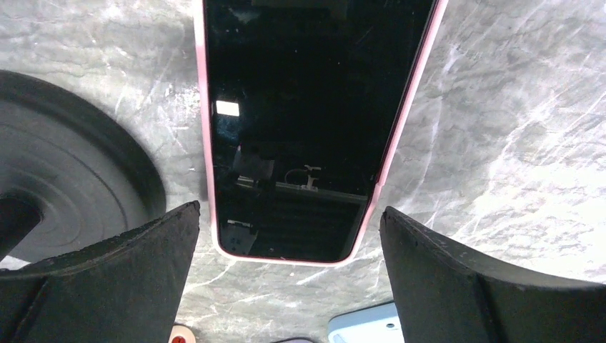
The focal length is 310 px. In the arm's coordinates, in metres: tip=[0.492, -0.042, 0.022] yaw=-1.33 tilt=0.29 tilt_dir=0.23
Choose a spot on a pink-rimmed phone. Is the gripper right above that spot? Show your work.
Pink-rimmed phone: pixel (312, 64)
Going straight down, the gripper lands at: (289, 209)
Offset right in the image ≈ 0.009 m
Offset up in the image ≈ 0.071 m
Image right, in the arm's axes = (cos(yaw), sin(yaw)) = (cos(-1.33), sin(-1.33)) = (0.238, -0.971)
Image up, in the arm's axes = (-sin(yaw), cos(yaw)) = (0.971, 0.238)
Move = offset right × image right + offset up × image up = 0.009 × (0.238, -0.971) + 0.071 × (0.971, 0.238) = (0.071, 0.008) m
Target = tip + move = (0.492, -0.042) + (0.071, 0.008) = (0.563, -0.034) m
Length of the move = √(0.071² + 0.008²) = 0.071 m
Lined up (within 0.02 m)? 0.071 ≥ 0.02, so no
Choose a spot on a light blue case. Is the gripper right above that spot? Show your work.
Light blue case: pixel (369, 325)
Going straight down, the gripper lands at: (289, 209)
Offset right in the image ≈ 0.054 m
Offset up in the image ≈ -0.110 m
Image right, in the arm's axes = (cos(yaw), sin(yaw)) = (cos(-1.33), sin(-1.33)) = (0.238, -0.971)
Image up, in the arm's axes = (-sin(yaw), cos(yaw)) = (0.971, 0.238)
Move = offset right × image right + offset up × image up = 0.054 × (0.238, -0.971) + (-0.110) × (0.971, 0.238) = (-0.094, -0.079) m
Target = tip + move = (0.492, -0.042) + (-0.094, -0.079) = (0.398, -0.121) m
Length of the move = √((-0.094)² + (-0.079)²) = 0.123 m
Lined up (within 0.02 m)? 0.123 ≥ 0.02, so no
